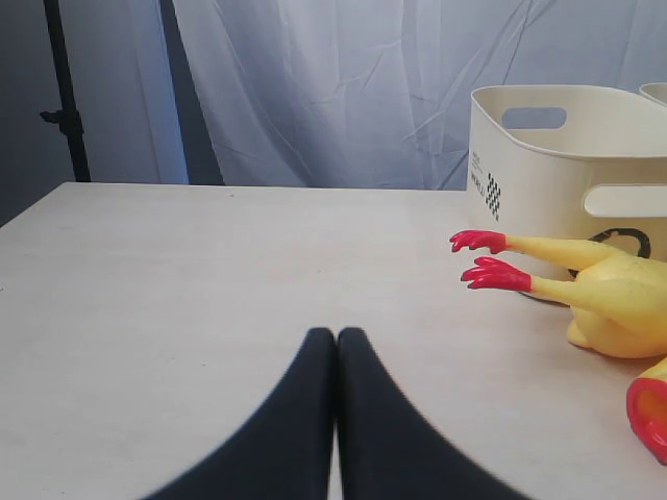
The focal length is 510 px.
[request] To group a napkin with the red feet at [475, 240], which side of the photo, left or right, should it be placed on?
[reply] right
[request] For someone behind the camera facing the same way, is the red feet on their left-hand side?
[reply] no
